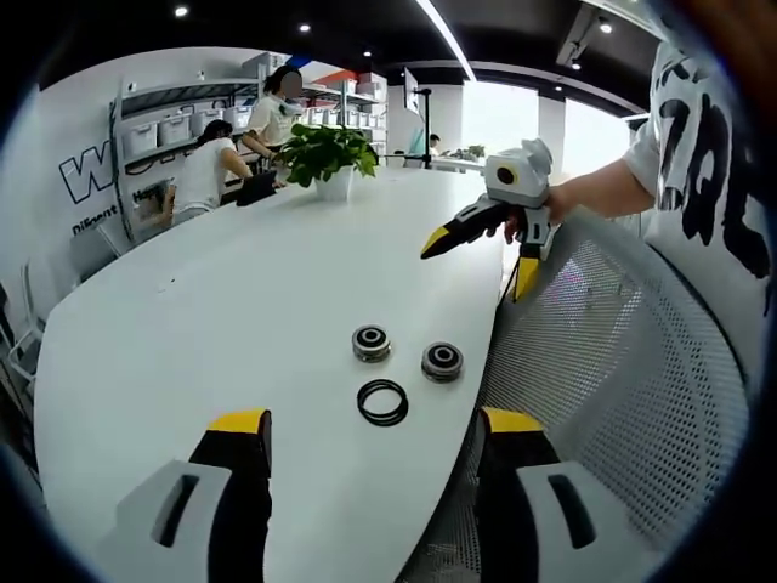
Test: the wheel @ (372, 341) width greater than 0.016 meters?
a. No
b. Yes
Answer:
b. Yes
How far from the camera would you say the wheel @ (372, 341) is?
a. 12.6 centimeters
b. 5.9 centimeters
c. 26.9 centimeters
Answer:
c. 26.9 centimeters
